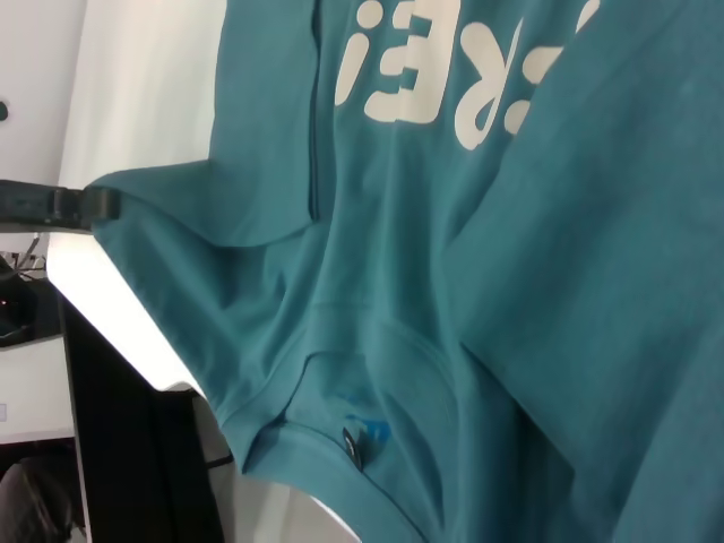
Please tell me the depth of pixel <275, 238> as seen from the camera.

39.3 centimeters

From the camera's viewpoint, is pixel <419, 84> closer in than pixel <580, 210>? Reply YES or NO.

NO

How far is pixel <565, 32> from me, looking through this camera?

24.8 centimeters

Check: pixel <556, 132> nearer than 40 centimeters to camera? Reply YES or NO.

YES

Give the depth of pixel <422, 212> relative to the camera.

29.8 centimeters

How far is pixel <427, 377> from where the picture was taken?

28.7 centimeters

